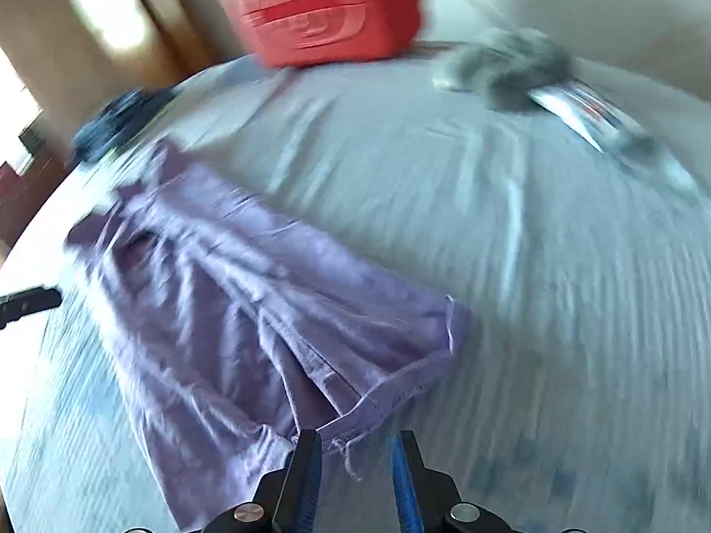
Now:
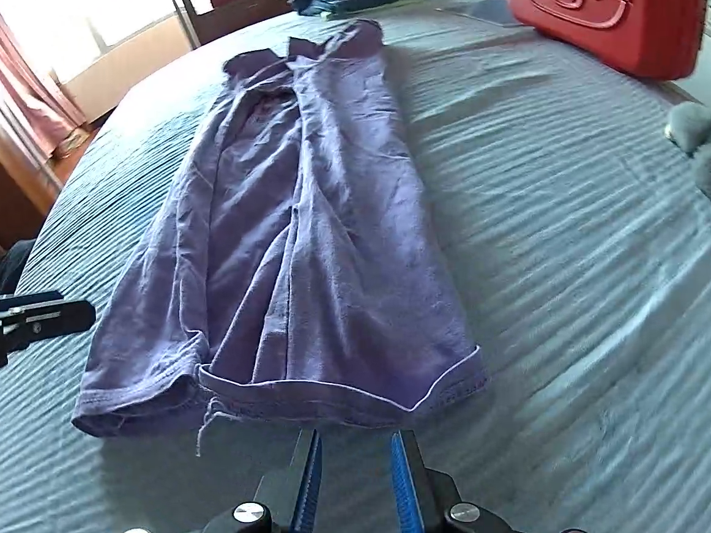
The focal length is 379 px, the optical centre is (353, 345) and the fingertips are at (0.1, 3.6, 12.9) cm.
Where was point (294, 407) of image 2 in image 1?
[388, 402]
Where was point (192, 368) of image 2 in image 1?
[287, 446]
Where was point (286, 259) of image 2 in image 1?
[286, 333]
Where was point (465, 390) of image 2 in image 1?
[465, 325]
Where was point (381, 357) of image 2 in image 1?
[404, 342]
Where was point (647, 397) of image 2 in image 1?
[556, 253]
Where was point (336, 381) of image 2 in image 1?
[395, 372]
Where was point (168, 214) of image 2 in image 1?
[140, 376]
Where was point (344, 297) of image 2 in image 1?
[354, 324]
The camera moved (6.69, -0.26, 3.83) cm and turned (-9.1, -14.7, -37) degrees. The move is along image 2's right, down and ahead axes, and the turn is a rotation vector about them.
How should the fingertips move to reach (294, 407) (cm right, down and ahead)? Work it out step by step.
Same point in image 1: (388, 402)
Lens distortion: small
Corrected for the turn = (388, 402) rotated by (9.1, 14.7, 37) degrees = (458, 387)
Disparity in x = 458 − 294 = 164 px
Pixels from centre = 458 − 353 = 105 px
Depth = (focal length × move right − pixels from centre × move ahead) ÷ disparity = (379 × 6.69 − 105 × 3.83) ÷ 164 = (2535.51 − 402.15) ÷ 164 = 2133.36 ÷ 164 = 13.0 cm
Right of the camera = (x − centre x) × depth ÷ focal length = (294 − 353) × 13.0 ÷ 379 = -2.0 cm
Down from the camera = (y − centre y) × depth ÷ focal length = (407 − 345) × 13.0 ÷ 379 = 2.1 cm
From the fingertips = (right, down, depth) − fingertips = (-2.0, 2.1, 13.0) − (0.1, 3.6, 12.9) = (-2.1, -1.5, 0.1) cm
Between the fingers? maybe
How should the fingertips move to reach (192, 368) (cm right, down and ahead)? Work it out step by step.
Same point in image 1: (287, 446)
Lens distortion: small
Corrected for the turn = (287, 446) rotated by (9.1, 14.7, 37) degrees = (352, 358)
Disparity in x = 352 − 192 = 160 px
Pixels from centre = 352 − 353 = -1 px
Depth = (focal length × move right − pixels from centre × move ahead) ÷ disparity = (379 × 6.69 − (-1) × 3.83) ÷ 160 = (2535.51 − (-3.83)) ÷ 160 = 2539.34 ÷ 160 = 15.9 cm
Right of the camera ≈ -7.3 cm
Down from the camera ≈ 1.0 cm
From the fingertips = (right, down, depth) − fingertips = (-7.3, 1.0, 15.9) − (0.1, 3.6, 12.9) = (-7.4, -2.6, 3.0) cm
Between the fingers? no
